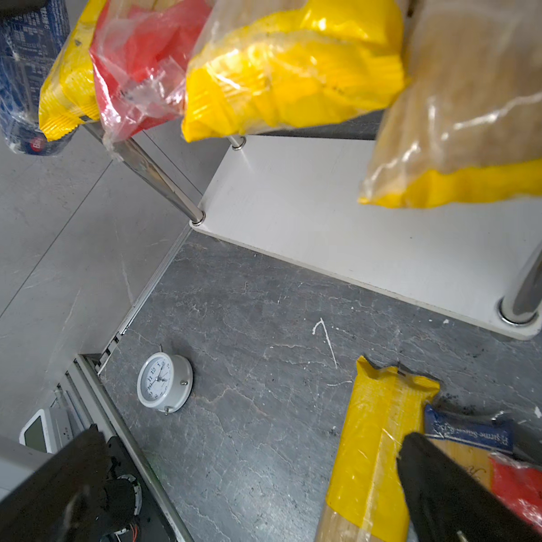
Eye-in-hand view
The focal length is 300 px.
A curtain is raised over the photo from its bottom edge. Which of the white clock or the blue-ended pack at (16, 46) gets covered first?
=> the white clock
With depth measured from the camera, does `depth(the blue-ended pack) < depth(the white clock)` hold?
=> yes
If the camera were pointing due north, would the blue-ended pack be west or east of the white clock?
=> west
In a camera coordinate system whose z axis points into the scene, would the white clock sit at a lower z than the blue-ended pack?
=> no
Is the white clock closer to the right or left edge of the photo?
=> left
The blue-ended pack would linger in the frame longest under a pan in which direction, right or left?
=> left
